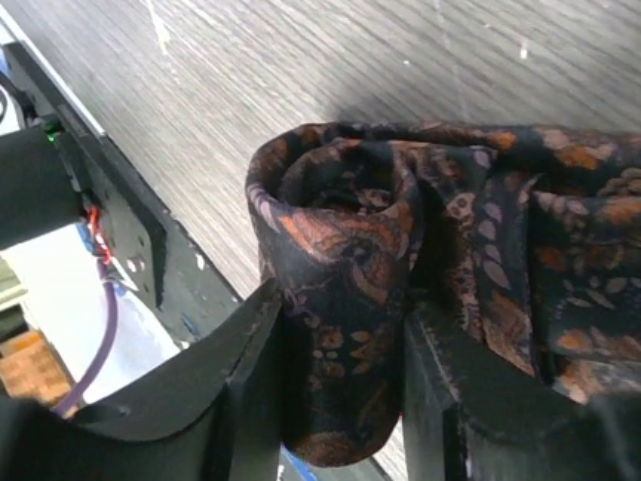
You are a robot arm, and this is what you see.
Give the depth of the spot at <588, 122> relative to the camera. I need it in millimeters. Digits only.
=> 114
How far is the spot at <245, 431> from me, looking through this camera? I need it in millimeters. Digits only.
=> 92
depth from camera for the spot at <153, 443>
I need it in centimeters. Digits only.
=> 5.2
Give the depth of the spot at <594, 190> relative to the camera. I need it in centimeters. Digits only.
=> 11.4
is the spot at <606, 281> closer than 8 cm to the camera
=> no
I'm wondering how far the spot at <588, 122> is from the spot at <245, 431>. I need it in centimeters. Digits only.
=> 7.9
